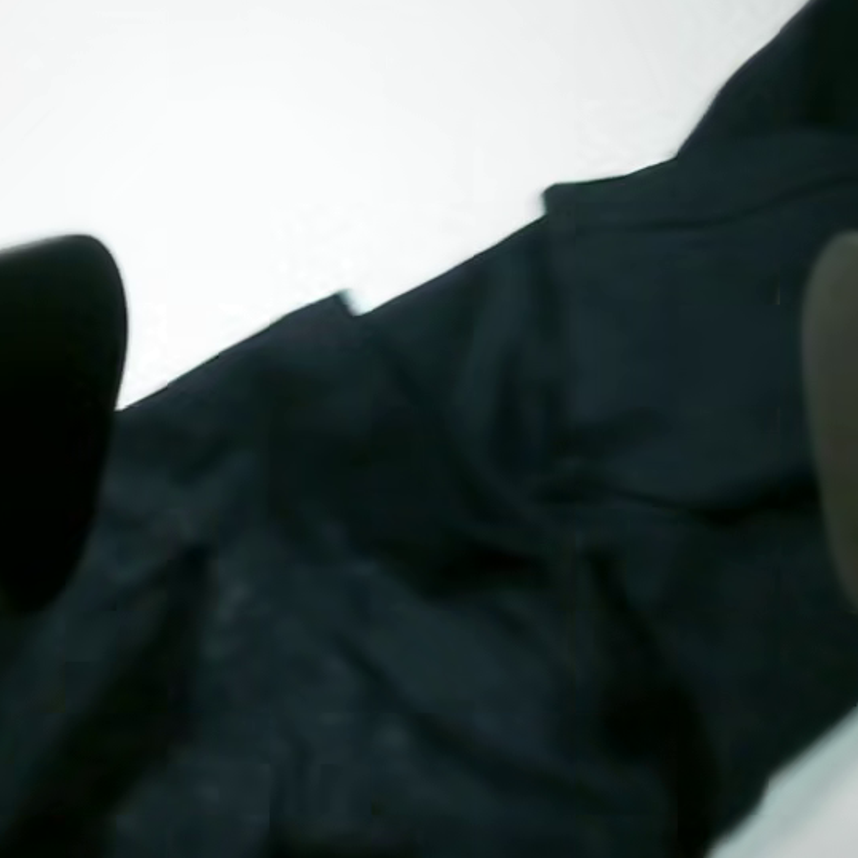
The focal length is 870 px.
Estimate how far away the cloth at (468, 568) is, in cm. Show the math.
Actual span ≈ 19.2 cm
Edge pixels: (263, 333), (709, 846)
Span in the image = sqrt((709 - 263)^2 + (846 - 333)^2) = 680 px
Distance = focal length * actual span / span in the image = 870 * 19.2 / 680 = 24.6 cm
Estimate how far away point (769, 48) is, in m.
0.352
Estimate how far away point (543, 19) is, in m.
0.343
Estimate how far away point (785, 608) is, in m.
0.258
